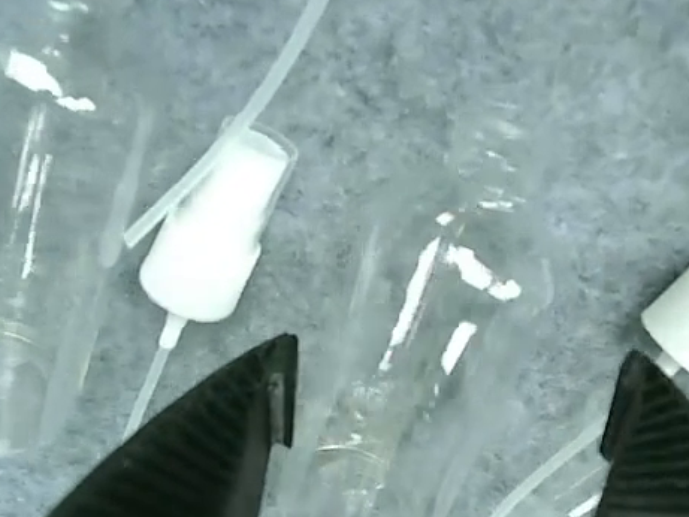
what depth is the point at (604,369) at 0.17 meters from the camera.
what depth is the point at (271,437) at 0.12 meters from the camera.
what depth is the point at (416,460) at 0.19 meters from the camera.
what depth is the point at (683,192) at 0.15 meters from the camera.
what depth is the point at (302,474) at 0.20 meters from the camera.
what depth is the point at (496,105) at 0.14 meters from the camera.
